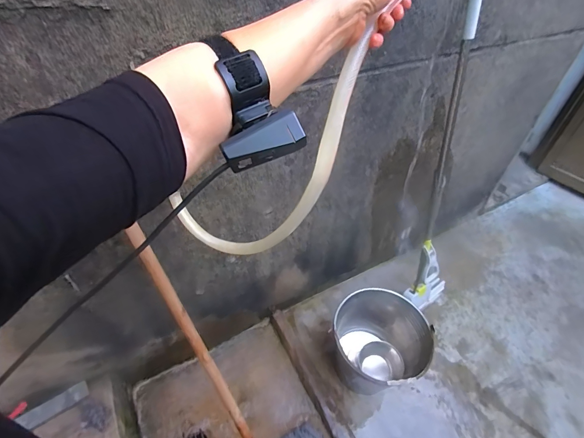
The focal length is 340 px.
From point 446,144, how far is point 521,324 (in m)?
0.97

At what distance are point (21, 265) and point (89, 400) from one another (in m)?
1.06

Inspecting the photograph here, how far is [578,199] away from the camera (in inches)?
74.56

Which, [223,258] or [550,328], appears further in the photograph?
[550,328]

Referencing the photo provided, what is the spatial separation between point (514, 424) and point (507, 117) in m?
1.12

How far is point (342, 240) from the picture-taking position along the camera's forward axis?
4.114 feet

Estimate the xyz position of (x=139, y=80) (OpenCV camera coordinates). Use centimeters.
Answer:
(-10.9, -9.9, 24.1)

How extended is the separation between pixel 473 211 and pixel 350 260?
859 mm

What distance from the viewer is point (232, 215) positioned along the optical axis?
3.001ft

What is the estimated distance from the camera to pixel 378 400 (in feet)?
4.16

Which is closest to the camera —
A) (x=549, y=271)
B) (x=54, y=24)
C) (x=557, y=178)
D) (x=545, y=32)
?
(x=54, y=24)

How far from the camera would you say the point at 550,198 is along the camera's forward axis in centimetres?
191.8

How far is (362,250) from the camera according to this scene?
4.487 ft

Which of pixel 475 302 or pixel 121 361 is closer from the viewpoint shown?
pixel 121 361

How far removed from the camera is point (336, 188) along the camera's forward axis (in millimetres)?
1053

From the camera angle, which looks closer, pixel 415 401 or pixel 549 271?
pixel 415 401

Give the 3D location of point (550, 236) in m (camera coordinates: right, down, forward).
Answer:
(1.360, 0.091, 1.771)

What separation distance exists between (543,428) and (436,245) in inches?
31.70

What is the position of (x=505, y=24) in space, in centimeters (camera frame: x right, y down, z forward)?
(61.2, -56.0, 96.4)

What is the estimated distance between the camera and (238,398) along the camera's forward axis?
1.18m

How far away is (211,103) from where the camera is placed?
0.850ft

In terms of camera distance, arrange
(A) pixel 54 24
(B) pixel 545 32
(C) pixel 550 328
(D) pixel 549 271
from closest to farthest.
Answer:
(A) pixel 54 24 → (B) pixel 545 32 → (C) pixel 550 328 → (D) pixel 549 271

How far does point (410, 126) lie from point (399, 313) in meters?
0.61
